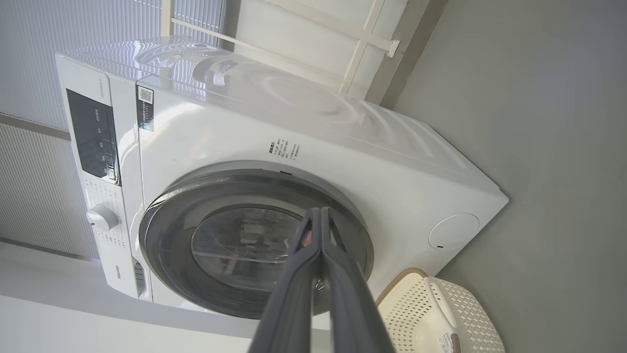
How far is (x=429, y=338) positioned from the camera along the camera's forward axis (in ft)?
1.842

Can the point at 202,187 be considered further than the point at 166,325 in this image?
No

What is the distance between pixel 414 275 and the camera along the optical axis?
512 millimetres

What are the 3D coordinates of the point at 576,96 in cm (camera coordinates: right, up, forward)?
(45.8, 13.3, 38.6)

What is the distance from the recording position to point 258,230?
0.469m

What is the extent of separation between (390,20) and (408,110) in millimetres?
387

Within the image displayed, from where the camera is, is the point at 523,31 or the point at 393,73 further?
the point at 393,73

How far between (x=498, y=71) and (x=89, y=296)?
2.090 m

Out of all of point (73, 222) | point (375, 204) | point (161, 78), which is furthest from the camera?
point (73, 222)

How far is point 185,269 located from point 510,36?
0.927m

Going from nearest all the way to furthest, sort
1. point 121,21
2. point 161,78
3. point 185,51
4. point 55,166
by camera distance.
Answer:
point 161,78, point 185,51, point 121,21, point 55,166

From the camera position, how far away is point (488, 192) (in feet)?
1.429

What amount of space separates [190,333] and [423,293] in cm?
134.2

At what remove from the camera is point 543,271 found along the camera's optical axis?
37.2 cm

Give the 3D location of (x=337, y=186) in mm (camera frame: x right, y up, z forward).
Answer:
(43, -22, 416)

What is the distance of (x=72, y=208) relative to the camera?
128.2cm

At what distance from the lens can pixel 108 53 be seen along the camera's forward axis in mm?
370

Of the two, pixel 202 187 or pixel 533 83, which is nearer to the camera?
pixel 202 187

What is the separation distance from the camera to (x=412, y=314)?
1.918 feet

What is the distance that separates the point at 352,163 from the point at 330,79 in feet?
2.461

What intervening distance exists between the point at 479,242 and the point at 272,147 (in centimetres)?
48.1

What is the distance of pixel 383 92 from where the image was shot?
96.4 centimetres

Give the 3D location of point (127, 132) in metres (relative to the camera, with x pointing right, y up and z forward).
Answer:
(-0.289, 0.065, 0.364)
